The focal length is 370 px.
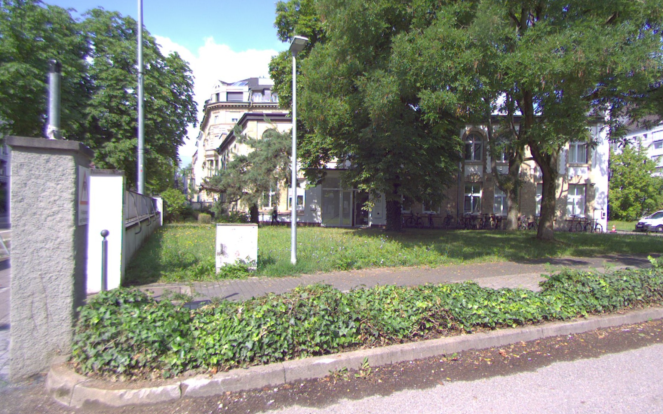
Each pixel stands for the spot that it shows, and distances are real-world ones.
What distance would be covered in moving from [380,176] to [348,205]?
1176 centimetres

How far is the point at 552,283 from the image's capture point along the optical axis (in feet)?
18.6

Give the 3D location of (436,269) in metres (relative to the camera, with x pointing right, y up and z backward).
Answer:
(2.35, -1.33, -8.15)

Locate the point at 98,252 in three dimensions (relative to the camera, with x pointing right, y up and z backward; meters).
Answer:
(-2.09, -0.39, -3.36)

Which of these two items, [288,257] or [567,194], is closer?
[288,257]

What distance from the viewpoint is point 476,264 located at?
347 inches

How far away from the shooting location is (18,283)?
6607mm

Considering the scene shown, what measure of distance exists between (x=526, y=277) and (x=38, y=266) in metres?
10.4

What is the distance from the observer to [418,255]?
912 centimetres

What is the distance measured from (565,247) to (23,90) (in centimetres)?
1857

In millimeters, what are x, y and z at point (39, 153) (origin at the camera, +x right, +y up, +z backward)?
(-10696, 1901, -13836)

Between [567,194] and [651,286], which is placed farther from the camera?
[567,194]

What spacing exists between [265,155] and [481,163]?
15.4m

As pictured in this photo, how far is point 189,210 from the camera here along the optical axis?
1202 inches

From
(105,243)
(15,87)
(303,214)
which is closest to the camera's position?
(105,243)

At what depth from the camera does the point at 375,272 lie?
7.85m

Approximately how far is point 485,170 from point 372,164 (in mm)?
15056

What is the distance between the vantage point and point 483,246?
10941mm

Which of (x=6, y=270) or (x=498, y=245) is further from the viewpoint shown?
(x=498, y=245)

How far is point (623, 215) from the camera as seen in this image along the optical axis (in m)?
39.2

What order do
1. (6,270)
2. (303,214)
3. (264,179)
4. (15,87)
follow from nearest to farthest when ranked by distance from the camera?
(6,270) < (15,87) < (264,179) < (303,214)

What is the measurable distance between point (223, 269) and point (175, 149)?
2587 cm

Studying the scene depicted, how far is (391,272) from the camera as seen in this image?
25.1 feet
